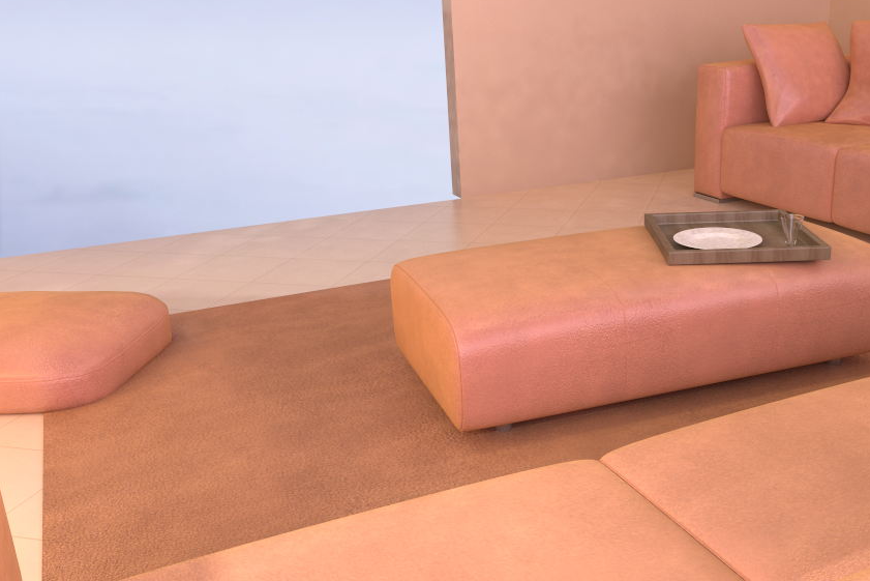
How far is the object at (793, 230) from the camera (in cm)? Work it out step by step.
Endpoints: (787, 211), (787, 245)
True size ≈ 9.0 cm
Size in pixels = 245 - 211 = 34 px
Focal length ≈ 920 px
Depth = focal length × true size / size in pixels = 920 × 9.0 / 34 = 243.5 cm
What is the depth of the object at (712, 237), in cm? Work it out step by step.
Endpoints: (673, 237), (762, 237)
True size ≈ 24.4 cm
Size in pixels = 762 - 673 = 89 px
Depth = focal length × true size / size in pixels = 920 × 24.4 / 89 = 252.2 cm
